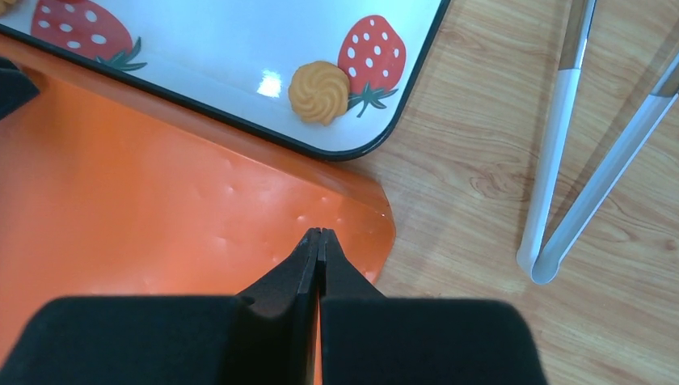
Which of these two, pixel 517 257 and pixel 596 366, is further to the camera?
pixel 596 366

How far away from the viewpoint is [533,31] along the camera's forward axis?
0.749ft

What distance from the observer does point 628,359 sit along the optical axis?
286 mm

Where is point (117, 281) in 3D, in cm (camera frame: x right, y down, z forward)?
(-13.4, 5.4, 20.6)

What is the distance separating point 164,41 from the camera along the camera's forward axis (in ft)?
0.762

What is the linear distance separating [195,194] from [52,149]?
0.269 ft

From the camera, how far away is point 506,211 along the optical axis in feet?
0.849

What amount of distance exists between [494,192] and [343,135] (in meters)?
0.118

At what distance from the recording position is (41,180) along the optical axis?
19.1 cm

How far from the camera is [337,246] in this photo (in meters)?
0.120

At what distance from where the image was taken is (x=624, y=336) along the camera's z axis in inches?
11.06

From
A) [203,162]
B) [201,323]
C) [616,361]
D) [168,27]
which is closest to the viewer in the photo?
[201,323]

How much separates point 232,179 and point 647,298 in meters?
0.324

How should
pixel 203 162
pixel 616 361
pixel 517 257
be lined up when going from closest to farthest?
pixel 203 162 → pixel 517 257 → pixel 616 361

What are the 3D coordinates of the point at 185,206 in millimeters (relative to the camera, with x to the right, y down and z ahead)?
(-85, 8, 190)

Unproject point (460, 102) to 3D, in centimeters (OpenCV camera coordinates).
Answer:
(8.4, -6.2, 24.1)

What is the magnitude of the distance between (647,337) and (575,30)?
24.9 centimetres

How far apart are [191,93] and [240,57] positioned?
43 mm

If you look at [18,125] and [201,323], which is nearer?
[201,323]

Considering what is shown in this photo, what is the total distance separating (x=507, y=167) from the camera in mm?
251

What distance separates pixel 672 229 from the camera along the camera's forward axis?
25.9 centimetres

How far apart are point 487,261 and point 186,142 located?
0.749ft
